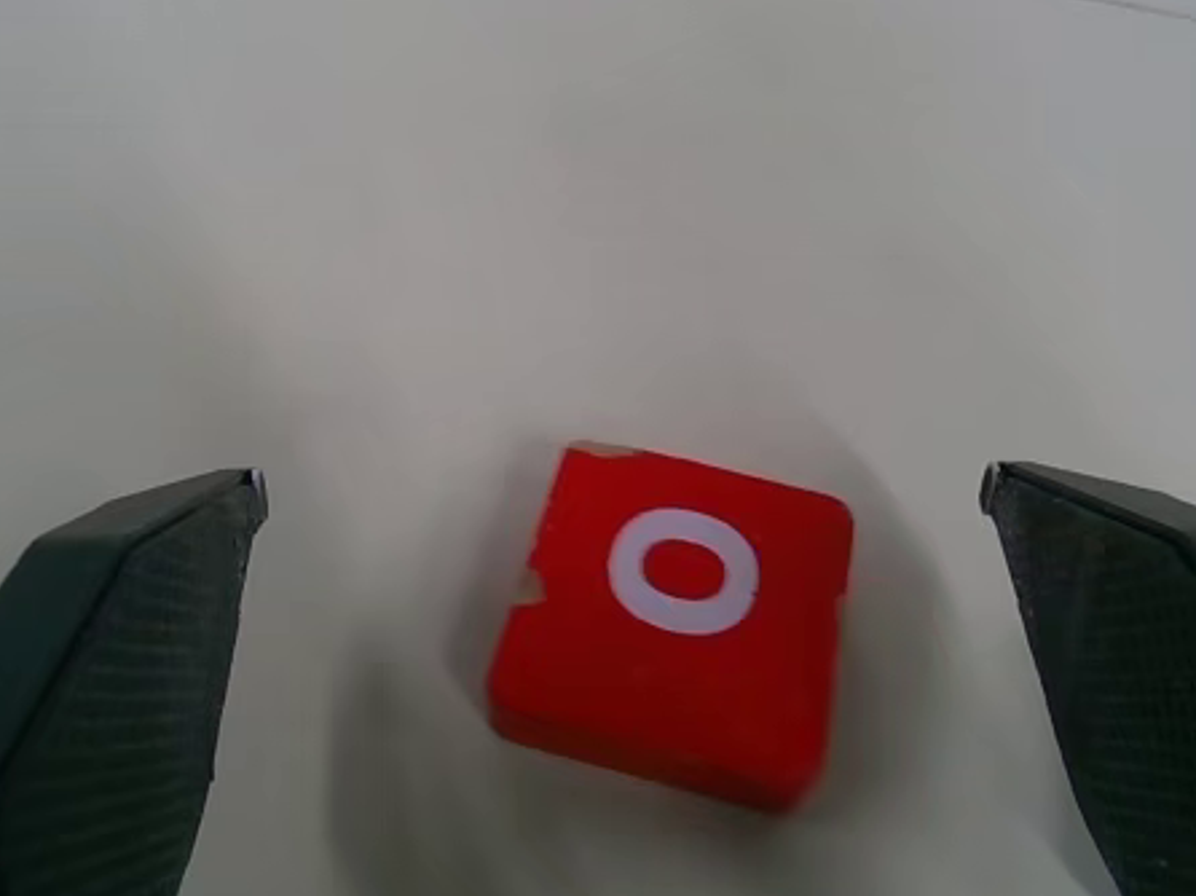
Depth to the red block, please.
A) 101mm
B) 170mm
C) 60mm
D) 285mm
A)
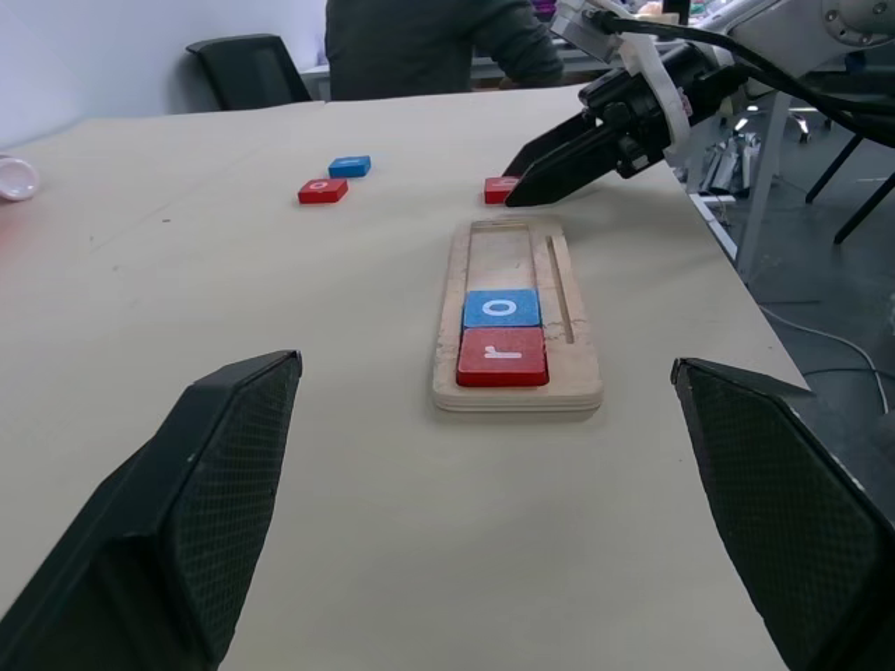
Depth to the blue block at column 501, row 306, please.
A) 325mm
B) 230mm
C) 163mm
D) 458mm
B)
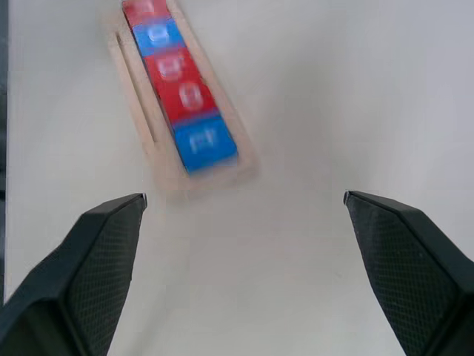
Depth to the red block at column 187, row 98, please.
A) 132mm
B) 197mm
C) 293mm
B)
